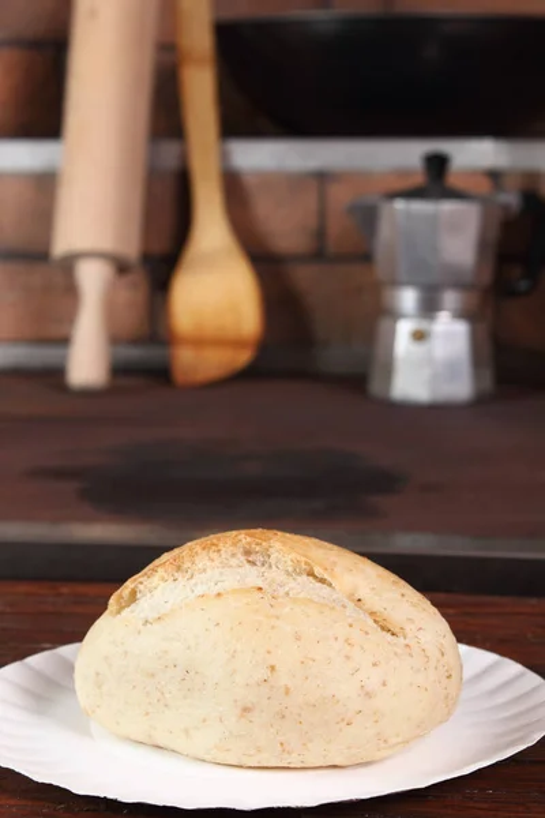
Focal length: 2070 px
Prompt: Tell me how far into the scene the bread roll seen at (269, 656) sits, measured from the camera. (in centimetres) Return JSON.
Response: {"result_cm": 64.9}

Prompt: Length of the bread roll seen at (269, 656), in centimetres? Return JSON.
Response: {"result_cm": 12.0}

